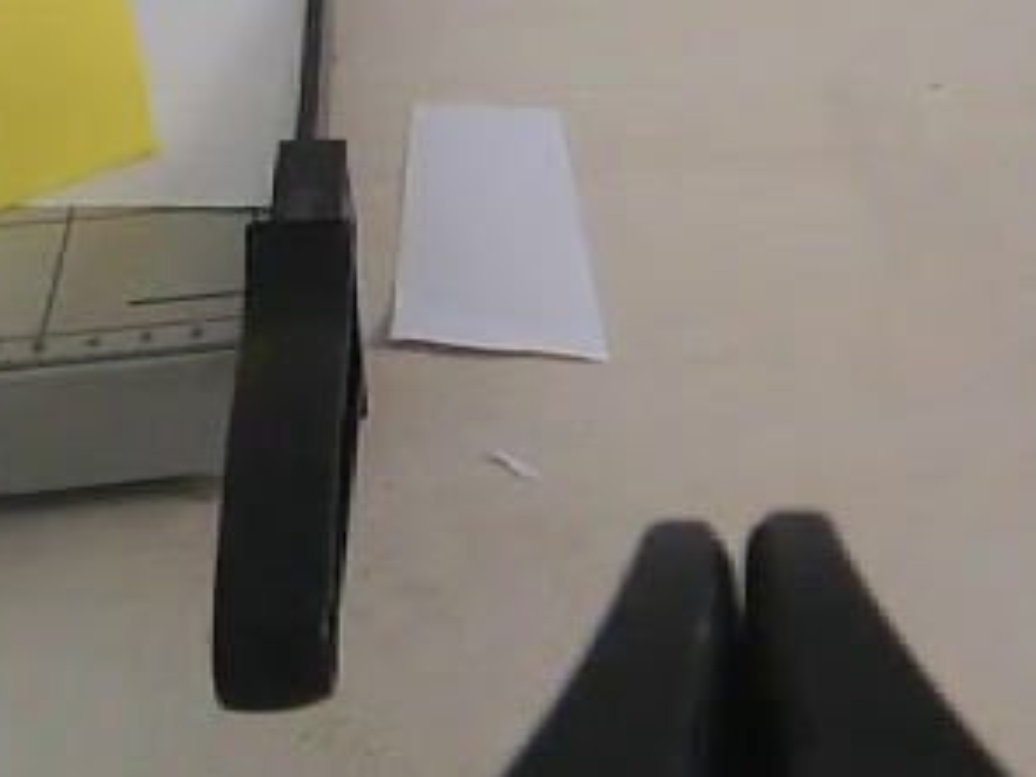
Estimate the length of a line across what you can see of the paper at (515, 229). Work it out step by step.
Actual size ≈ 4.6 cm
Opposite edges: (404, 220), (582, 235)
Size in the image = √((582 - 404)² + (235 - 220)²) = 179 px
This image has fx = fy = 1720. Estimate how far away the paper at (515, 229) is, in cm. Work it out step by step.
Depth = focal length · actual size / size in the image = 1720 · 4.6 / 179 = 44.2 cm
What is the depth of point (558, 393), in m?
0.394
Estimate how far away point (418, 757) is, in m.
0.313
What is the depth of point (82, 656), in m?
0.329
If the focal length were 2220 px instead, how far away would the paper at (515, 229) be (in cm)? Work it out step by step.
Depth = focal length · actual size / size in the image = 2220 · 4.6 / 179 = 57.1 cm
